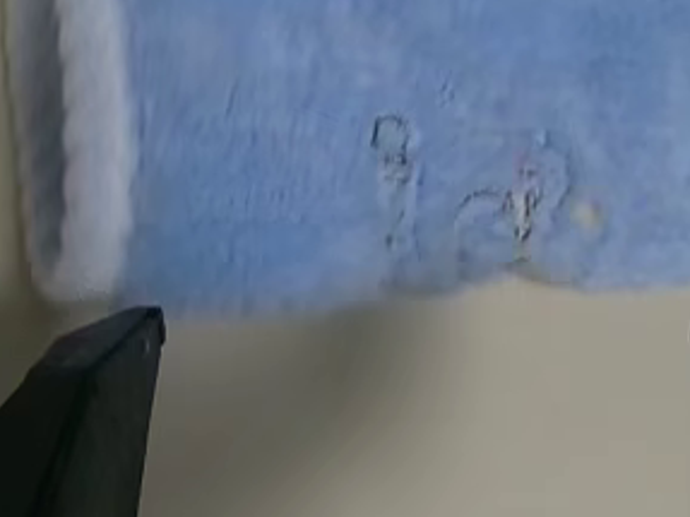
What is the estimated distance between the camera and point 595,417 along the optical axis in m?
0.219

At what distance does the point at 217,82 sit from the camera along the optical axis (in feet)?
0.541

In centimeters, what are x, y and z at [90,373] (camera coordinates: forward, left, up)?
(9.7, 2.6, -1.2)

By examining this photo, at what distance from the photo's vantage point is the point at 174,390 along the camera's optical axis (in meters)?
0.173

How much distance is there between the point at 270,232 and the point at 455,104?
0.046 metres

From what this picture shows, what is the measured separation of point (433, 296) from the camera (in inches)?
7.87

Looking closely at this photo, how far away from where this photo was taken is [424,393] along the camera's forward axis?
0.198 m

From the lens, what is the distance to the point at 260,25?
16.9cm

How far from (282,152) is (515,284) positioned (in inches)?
2.69

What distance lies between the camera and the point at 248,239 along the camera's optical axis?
0.168 meters

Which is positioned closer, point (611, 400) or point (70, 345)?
point (70, 345)

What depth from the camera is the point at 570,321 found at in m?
0.218

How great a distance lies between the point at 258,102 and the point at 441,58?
4.0 cm

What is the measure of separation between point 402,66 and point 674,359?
10.6 cm

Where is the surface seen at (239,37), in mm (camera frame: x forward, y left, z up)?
(167, 19, 39)

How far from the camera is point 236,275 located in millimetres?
169

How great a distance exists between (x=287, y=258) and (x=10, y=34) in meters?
0.061

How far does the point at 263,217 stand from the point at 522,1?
0.243 ft

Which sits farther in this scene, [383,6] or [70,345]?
[383,6]

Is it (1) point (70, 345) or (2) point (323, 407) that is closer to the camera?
(1) point (70, 345)

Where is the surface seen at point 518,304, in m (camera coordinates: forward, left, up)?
(0.211, -0.038, -0.010)
